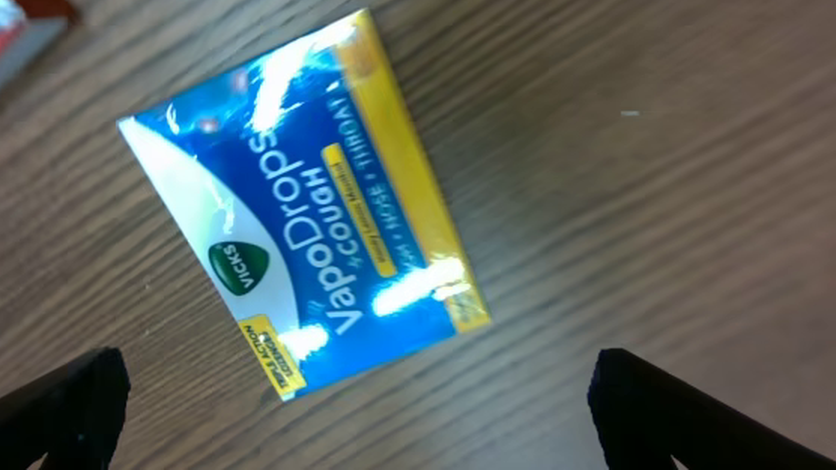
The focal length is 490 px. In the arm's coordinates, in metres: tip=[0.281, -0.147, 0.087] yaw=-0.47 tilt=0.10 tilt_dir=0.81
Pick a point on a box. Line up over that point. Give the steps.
Box: at (281, 155)
Spot straight below the gripper: (347, 240)
Error right in the image ≈ -0.019 m
Error up in the image ≈ 0.027 m
Image right, in the arm's axes = (cos(yaw), sin(yaw)) = (cos(-0.47), sin(-0.47)) = (0.892, -0.453)
Image up, in the arm's axes = (-sin(yaw), cos(yaw)) = (0.453, 0.892)
Move = error right * image right + error up * image up = -0.019 * (0.892, -0.453) + 0.027 * (0.453, 0.892) = (-0.005, 0.033) m
New position = tip + move = (0.281, -0.147) + (-0.005, 0.033) = (0.276, -0.114) m
Distance to move = sqrt((-0.005)^2 + 0.033^2) = 0.033 m
Lined up already (within 0.02 m)? 0.033 >= 0.02, so no
